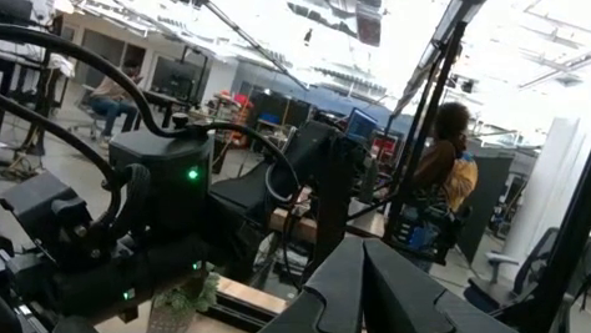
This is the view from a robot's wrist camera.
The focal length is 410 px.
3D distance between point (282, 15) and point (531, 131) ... 3.31 meters.
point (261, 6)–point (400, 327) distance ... 5.44 meters.
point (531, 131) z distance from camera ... 4.53 meters.
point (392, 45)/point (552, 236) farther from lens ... Point (392, 45).
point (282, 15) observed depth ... 5.10 meters.
